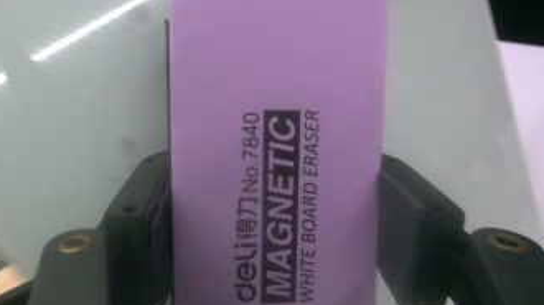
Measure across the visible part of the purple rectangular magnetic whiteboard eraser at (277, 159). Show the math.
Physical span ≈ 4.9 cm
Edges: (172, 159), (379, 159)
Span in pixels = 379 - 172 = 207 px
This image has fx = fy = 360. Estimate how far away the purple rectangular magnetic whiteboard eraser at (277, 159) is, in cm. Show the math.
Depth = focal length * physical span / span in pixels = 360 * 4.9 / 207 = 8.5 cm
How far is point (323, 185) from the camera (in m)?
0.084
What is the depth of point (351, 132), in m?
0.084
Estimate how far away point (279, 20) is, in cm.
8.0
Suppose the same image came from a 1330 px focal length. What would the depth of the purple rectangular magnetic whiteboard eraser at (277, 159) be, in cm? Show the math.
Depth = focal length * physical span / span in pixels = 1330 * 4.9 / 207 = 31.5 cm
